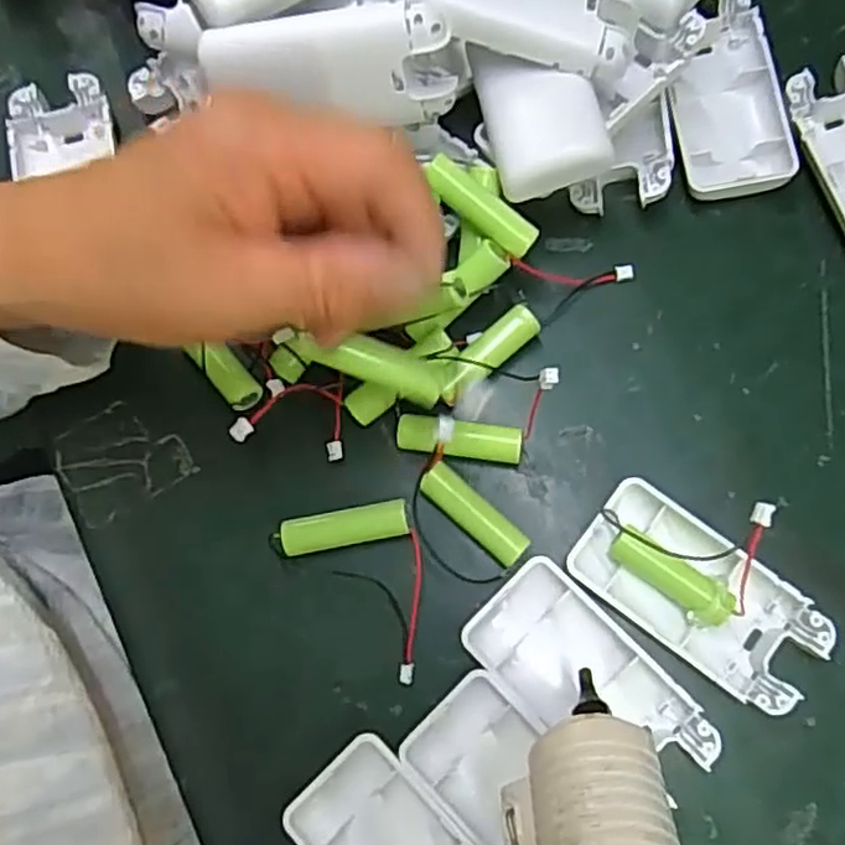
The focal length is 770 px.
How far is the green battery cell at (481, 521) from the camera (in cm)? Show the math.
Edge pixels: (426, 472), (521, 558)
Physical span ≈ 5.0 cm
Apparent span = √((521 − 426)² + (558 − 472)²) = 128 px
Distance = focal length × physical span ÷ apparent span = 770 × 5.0 ÷ 128 = 30.1 cm
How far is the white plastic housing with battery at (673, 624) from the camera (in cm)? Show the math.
Edge pixels: (580, 536), (802, 699)
Physical span ≈ 10.4 cm
Apparent span = √((802 − 580)² + (699 − 536)²) = 275 px
Distance = focal length × physical span ÷ apparent span = 770 × 10.4 ÷ 275 = 29.1 cm
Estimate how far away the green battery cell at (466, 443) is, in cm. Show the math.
Edge pixels: (396, 430), (523, 448)
Physical span ≈ 5.1 cm
Apparent span = √((523 − 396)² + (448 − 430)²) = 128 px
Distance = focal length × physical span ÷ apparent span = 770 × 5.1 ÷ 128 = 30.7 cm
